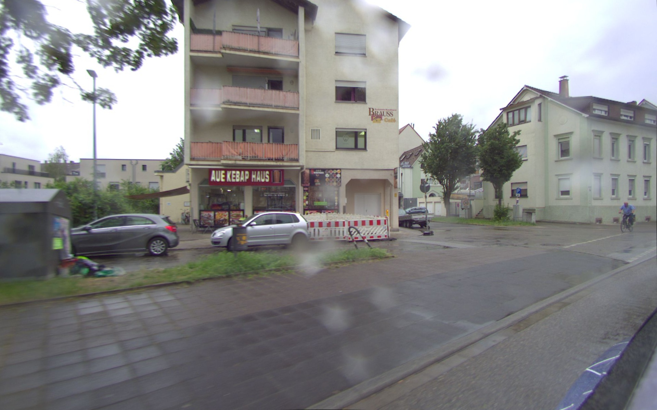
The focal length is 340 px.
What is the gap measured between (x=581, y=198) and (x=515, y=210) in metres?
5.67

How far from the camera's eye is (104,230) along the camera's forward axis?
11059mm

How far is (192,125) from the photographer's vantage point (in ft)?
60.8

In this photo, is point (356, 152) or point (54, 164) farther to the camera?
point (54, 164)

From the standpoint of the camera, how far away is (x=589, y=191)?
1123 inches

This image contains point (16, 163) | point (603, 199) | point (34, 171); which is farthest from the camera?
point (34, 171)

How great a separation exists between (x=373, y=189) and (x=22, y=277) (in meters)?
18.5

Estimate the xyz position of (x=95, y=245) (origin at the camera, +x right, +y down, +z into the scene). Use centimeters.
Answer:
(-731, 136, 1088)

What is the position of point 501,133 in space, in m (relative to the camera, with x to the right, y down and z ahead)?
(14.88, -5.44, 28.51)

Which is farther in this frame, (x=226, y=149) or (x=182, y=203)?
(x=182, y=203)

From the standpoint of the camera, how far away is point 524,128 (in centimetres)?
3250

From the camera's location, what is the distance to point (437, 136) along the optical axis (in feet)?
131

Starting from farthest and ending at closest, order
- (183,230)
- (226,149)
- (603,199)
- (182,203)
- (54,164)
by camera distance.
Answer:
1. (54,164)
2. (603,199)
3. (182,203)
4. (183,230)
5. (226,149)

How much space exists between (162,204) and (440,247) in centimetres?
2272

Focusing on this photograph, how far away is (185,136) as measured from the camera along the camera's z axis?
17.8 m

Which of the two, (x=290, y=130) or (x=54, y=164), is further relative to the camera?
(x=54, y=164)

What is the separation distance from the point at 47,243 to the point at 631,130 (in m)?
41.7

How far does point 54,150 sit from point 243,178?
3151 inches

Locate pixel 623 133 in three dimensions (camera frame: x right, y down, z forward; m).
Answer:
(26.83, -5.86, 30.40)

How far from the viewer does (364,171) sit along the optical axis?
2050 centimetres

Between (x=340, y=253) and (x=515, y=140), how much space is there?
31.3 meters

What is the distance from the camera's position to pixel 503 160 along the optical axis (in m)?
27.9

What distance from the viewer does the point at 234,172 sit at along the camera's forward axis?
19352 mm
